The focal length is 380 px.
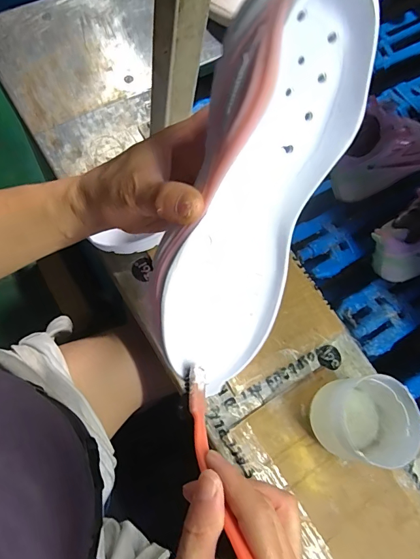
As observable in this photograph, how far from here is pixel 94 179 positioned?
0.950ft

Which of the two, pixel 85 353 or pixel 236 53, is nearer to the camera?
pixel 236 53

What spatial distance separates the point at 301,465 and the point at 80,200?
39.2cm

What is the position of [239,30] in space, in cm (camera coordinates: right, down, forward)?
(1.5, -13.3, 21.6)

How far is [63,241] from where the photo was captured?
33.3 cm

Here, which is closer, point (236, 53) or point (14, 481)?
point (236, 53)

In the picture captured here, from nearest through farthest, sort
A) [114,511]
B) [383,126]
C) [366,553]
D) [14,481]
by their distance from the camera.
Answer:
[14,481] → [366,553] → [114,511] → [383,126]

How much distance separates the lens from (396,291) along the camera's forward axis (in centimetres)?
61.2

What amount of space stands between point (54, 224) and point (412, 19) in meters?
0.888

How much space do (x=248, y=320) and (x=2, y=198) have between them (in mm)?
232

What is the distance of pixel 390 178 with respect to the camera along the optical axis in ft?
2.066

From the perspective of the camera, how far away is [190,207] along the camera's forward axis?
0.766ft

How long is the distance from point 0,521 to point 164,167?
0.255m

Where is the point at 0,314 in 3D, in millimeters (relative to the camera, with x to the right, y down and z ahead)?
(-645, 111, 1127)

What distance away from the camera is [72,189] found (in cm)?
30.1

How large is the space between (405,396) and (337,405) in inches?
2.92

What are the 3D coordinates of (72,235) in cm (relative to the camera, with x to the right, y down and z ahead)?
(-12.2, -3.7, 33.0)

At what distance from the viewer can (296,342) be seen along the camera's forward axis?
20.12 inches

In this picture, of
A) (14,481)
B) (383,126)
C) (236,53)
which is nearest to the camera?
(236,53)

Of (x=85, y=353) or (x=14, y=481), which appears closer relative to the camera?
(x=14, y=481)

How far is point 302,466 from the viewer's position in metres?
0.461

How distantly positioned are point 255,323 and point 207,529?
0.151 m

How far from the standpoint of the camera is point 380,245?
0.578 metres
